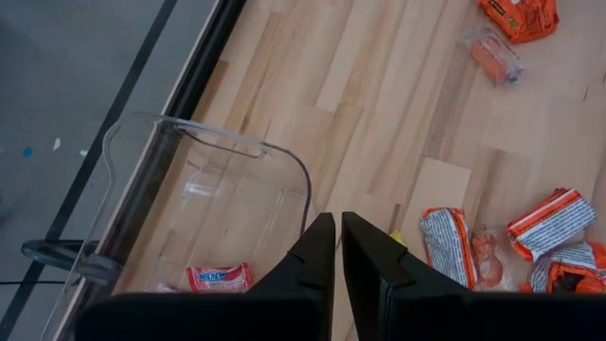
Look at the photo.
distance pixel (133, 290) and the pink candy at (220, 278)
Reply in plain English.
The actual distance between pixel (133, 290) and the pink candy at (220, 278) is close to 10.3 centimeters.

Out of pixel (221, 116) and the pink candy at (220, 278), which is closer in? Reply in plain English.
Between pixel (221, 116) and the pink candy at (220, 278), the one that comes first in depth is the pink candy at (220, 278).

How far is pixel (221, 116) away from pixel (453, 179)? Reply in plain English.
The direct distance between pixel (221, 116) and pixel (453, 179) works out to 24.7 centimeters.

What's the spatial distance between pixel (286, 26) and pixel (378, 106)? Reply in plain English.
The vector from pixel (286, 26) to pixel (378, 106) has a length of 14.8 centimeters.

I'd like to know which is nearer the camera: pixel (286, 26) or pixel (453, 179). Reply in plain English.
The nearer to the camera, of pixel (286, 26) and pixel (453, 179), is pixel (453, 179).

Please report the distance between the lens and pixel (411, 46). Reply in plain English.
Along the camera's viewing axis, pixel (411, 46) is 31.7 centimeters out.

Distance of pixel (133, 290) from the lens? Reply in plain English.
From the lens, pixel (133, 290) is about 31.1 centimeters away.

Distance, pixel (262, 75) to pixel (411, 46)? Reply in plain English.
The Euclidean distance from pixel (262, 75) to pixel (411, 46) measures 16.2 centimeters.

